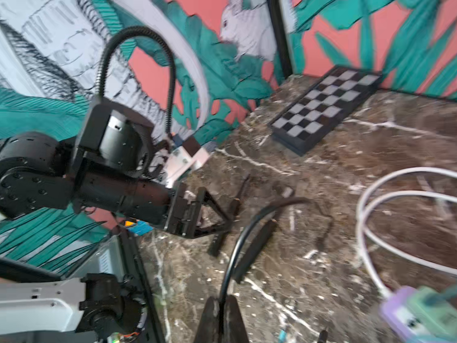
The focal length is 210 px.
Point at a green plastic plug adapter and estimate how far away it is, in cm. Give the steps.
Pixel: (433, 311)
Endpoints: (426, 327), (448, 302)
Size in the image = √((448 - 426)² + (327 - 302)²) = 33 px
Physical size ≈ 3.4 cm
Depth = focal length · physical size / size in the image = 210 · 3.4 / 33 = 21.6 cm
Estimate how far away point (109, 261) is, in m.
0.595
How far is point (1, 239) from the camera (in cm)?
52.5
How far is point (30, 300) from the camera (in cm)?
30.1
